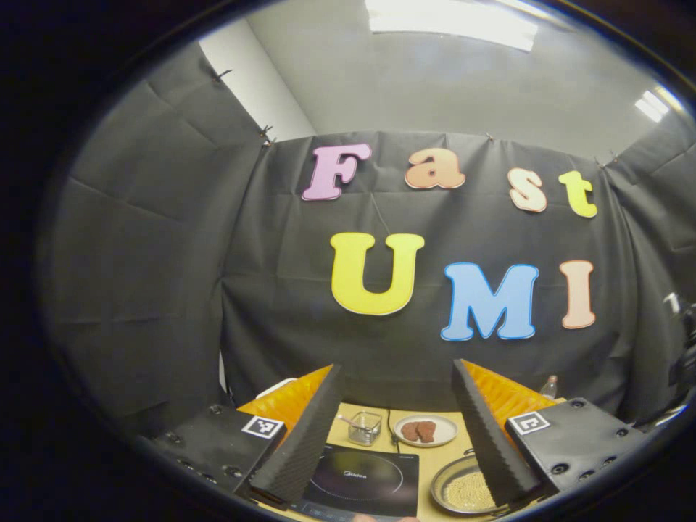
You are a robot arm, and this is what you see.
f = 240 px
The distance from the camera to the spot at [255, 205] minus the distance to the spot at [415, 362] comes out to 267 mm.
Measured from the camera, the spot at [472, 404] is 83 mm away.
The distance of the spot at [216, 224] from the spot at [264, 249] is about 262 mm.
